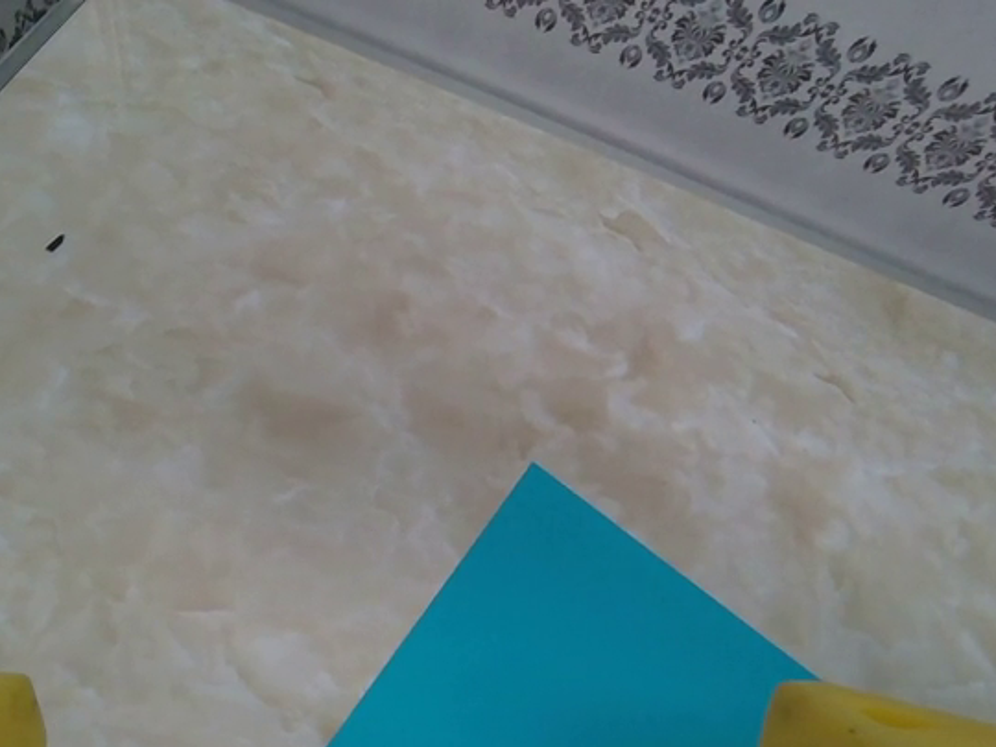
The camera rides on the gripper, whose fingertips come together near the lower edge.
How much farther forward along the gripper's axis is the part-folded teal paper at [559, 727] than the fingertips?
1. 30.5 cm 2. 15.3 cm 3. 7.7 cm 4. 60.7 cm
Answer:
2
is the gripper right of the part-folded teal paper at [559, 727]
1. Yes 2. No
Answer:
2
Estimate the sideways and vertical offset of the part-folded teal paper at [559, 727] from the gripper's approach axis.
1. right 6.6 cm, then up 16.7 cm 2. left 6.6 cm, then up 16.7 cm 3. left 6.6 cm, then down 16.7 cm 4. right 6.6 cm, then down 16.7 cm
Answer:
4
